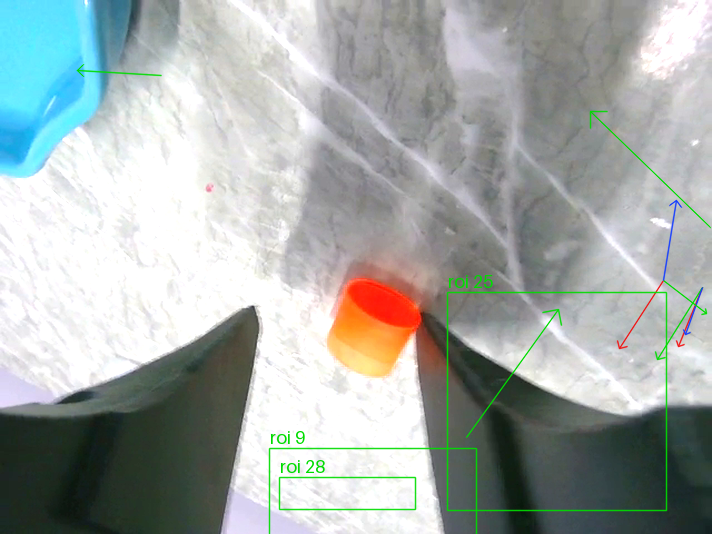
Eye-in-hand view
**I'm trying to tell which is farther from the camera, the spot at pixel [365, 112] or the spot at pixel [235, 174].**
The spot at pixel [235, 174]

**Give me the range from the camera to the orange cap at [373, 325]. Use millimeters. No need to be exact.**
134 millimetres

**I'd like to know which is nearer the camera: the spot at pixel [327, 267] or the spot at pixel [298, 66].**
The spot at pixel [298, 66]

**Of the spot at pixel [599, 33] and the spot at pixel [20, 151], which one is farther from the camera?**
The spot at pixel [20, 151]

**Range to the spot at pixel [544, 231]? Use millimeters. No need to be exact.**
113 millimetres

